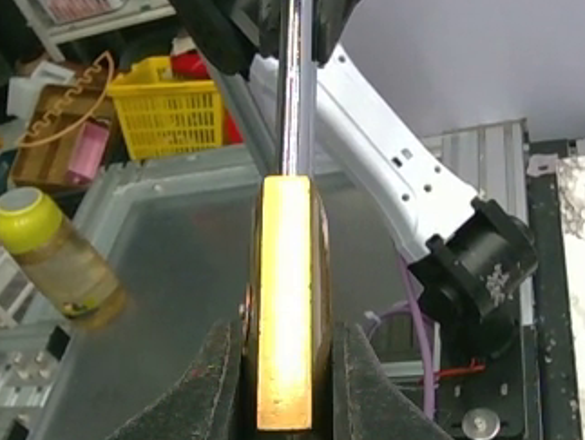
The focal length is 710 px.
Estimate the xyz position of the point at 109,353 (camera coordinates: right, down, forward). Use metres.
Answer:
(-0.197, 0.145, 0.774)

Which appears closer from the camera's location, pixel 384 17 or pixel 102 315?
pixel 384 17

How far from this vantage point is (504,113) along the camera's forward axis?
0.80m

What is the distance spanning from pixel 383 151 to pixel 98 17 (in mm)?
2057

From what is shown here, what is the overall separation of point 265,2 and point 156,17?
7.414 feet

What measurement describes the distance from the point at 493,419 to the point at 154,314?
39.5 cm

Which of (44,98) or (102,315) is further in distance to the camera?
(44,98)

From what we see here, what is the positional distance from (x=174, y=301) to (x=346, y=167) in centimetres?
32.7

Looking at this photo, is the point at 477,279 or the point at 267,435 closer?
the point at 267,435

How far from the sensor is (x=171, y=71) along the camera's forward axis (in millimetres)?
2246

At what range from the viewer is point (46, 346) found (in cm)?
78.2

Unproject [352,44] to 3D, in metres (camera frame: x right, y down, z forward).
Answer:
(0.064, -0.187, 0.762)

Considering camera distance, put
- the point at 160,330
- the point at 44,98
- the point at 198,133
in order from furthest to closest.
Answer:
the point at 44,98 → the point at 198,133 → the point at 160,330

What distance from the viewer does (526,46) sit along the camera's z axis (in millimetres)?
726

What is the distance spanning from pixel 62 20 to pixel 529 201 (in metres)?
2.06

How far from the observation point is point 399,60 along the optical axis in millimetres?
767

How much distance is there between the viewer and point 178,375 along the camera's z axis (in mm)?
717

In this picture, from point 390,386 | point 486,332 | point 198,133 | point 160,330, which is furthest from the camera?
point 198,133

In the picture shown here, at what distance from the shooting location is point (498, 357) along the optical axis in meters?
0.59

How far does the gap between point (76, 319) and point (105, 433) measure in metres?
0.15

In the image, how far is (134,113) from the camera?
197.2cm

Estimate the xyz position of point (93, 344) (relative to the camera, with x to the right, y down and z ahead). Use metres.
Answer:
(-0.219, 0.138, 0.791)

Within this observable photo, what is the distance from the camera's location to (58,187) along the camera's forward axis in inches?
83.33
